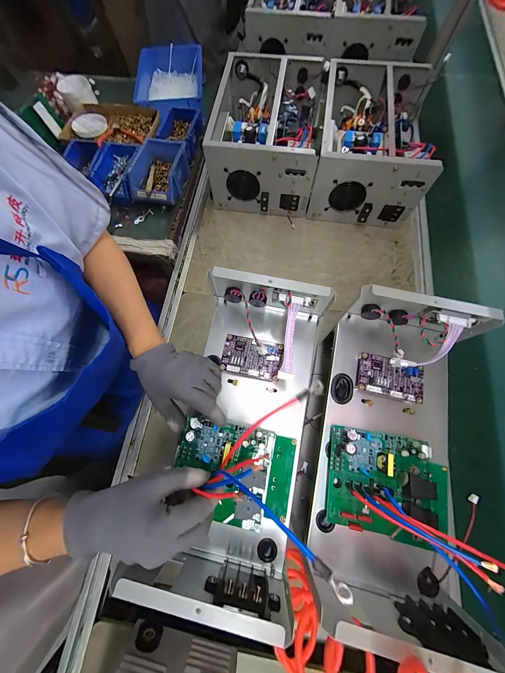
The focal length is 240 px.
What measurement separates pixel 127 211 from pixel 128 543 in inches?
30.78

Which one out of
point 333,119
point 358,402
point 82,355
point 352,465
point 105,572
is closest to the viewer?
point 82,355

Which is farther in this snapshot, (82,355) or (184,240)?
(184,240)

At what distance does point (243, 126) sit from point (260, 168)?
14.2 centimetres

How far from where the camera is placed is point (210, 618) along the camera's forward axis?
0.711 feet

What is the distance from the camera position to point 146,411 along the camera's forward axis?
545 millimetres

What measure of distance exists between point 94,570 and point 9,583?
0.696 feet

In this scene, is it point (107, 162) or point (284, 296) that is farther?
point (107, 162)

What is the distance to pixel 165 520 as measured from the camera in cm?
22.5

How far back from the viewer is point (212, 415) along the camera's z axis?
1.063ft

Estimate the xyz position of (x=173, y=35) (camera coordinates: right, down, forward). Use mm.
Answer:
(-272, -1041, 830)

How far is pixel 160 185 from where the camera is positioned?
703 millimetres

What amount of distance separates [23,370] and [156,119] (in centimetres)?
89.4

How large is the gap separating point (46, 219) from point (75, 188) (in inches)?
2.28

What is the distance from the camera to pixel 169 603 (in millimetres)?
221

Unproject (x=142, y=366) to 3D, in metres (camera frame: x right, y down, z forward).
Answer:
(-0.157, 0.043, 0.344)

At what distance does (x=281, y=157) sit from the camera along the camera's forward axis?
0.546m

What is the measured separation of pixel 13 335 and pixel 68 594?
1.602 ft

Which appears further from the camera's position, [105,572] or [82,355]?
[105,572]

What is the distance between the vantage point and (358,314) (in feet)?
1.304

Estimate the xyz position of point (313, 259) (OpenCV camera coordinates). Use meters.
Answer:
(0.166, -0.209, 0.648)

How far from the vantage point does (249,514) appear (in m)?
0.293

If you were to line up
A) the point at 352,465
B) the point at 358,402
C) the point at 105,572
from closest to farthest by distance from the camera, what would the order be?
the point at 352,465
the point at 358,402
the point at 105,572
